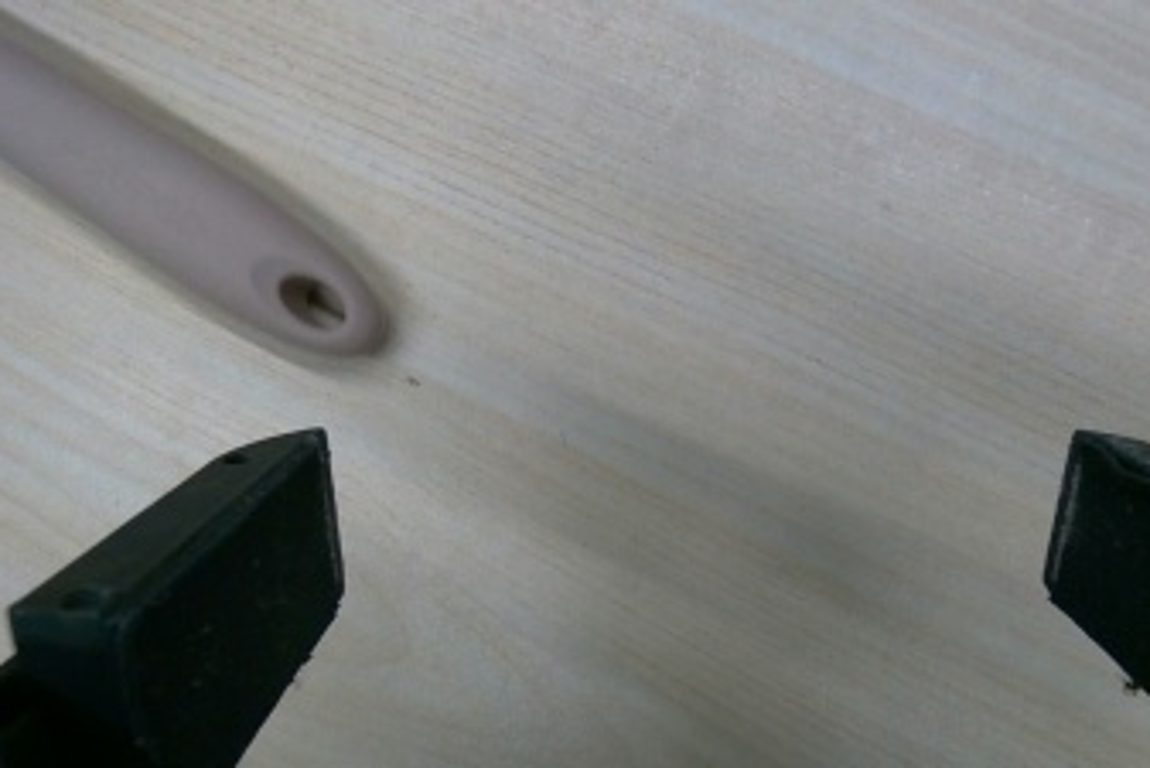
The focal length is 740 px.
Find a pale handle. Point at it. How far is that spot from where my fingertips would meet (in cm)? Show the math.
Where the fingertips would meet: pixel (685, 452), depth: about 11.2 cm
Pale handle: pixel (203, 226), depth: about 14.0 cm
Forward = object depth - fingertip depth = 14.0 - 11.2 = 2.8 cm
Right of the fingertips: about -8.9 cm
Down from the fingertips: about -4.1 cm
Total distance = sqrt(forward^2 + right^2 + down^2) = sqrt(2.8^2 + (-8.9)^2 + (-4.1)^2) = 10.2 cm
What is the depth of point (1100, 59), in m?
0.127
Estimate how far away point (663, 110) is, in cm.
13.3
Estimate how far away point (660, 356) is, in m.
0.134
